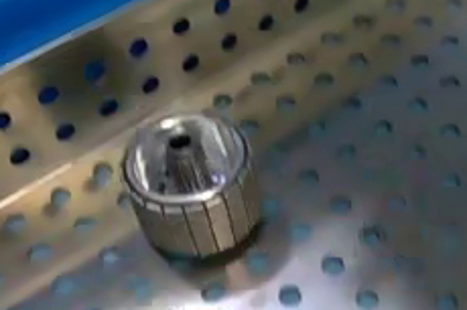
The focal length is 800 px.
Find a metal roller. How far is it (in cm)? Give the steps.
Pixel: (189, 175)
Edges: (177, 116), (205, 255)
Size in pixels = sqrt((205 - 177)^2 + (255 - 116)^2) = 142 px
Physical size ≈ 3.9 cm
Distance = focal length * physical size / size in pixels = 800 * 3.9 / 142 = 22.0 cm
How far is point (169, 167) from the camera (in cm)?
21.3
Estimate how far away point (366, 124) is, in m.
0.255
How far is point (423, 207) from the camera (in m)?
0.236
